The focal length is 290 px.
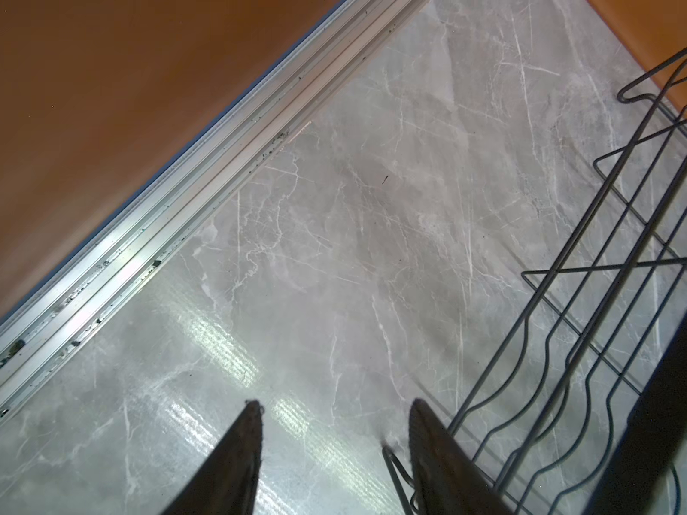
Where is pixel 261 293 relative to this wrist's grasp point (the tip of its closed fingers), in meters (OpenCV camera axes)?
(-0.061, -0.023, 0.130)

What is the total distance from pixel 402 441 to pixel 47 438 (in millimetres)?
256

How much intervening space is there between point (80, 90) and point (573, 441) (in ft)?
1.612

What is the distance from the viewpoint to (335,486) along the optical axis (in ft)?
0.746

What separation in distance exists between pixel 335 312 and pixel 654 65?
0.416 meters

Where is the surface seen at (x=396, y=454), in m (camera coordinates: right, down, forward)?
(0.042, 0.149, 0.237)

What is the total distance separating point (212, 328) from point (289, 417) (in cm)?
8.7

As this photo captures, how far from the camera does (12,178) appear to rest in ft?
0.667

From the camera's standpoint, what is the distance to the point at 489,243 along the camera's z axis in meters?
0.262

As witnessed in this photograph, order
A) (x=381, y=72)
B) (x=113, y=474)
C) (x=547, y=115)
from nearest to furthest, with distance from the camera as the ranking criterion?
1. (x=113, y=474)
2. (x=381, y=72)
3. (x=547, y=115)

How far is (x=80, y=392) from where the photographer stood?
20.0cm

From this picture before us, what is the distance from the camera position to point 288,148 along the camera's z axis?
0.235 metres

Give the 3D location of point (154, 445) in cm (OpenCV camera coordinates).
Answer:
(-13.6, 12.7, 20.7)

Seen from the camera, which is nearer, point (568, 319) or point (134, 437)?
point (134, 437)

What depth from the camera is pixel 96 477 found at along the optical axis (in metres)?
0.199

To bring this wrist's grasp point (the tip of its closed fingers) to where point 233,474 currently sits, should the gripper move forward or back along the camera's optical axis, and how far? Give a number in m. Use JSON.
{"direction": "back", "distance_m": 0.029}

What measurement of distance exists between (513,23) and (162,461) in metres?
0.464

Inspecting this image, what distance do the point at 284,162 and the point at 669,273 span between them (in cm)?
38.7

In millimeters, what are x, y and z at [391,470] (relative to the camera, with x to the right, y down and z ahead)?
(39, 160, 235)

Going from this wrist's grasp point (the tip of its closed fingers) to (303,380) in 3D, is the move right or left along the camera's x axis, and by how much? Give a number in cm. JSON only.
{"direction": "left", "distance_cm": 2.8}

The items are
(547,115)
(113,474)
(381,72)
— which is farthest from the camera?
(547,115)

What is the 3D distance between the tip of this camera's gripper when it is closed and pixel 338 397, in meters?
0.147

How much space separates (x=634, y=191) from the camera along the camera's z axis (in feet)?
0.964

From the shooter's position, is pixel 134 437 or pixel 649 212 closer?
pixel 134 437

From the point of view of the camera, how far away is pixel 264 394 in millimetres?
222

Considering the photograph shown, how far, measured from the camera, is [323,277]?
0.234 meters

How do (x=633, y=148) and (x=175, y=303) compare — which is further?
(x=633, y=148)
